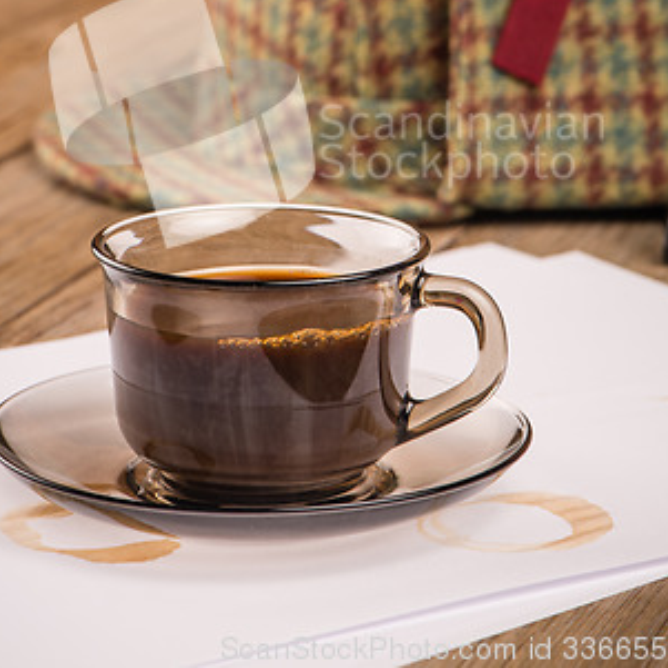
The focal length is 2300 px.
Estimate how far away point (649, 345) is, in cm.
74.9
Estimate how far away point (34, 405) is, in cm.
62.5
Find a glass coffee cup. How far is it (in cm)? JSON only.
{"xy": [276, 347], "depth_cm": 56.0}
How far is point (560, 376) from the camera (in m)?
0.716
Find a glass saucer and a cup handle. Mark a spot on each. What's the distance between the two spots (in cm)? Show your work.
Glass saucer: at (109, 471), depth ≈ 59.2 cm
Cup handle: at (484, 358), depth ≈ 60.3 cm
Gap across the image ≈ 10.1 cm
Depth gap = 60.3 - 59.2 = 1.1 cm
Total distance = sqrt(gap across the image^2 + depth gap^2) = sqrt(10.1^2 + 1.1^2) = 10.2 cm
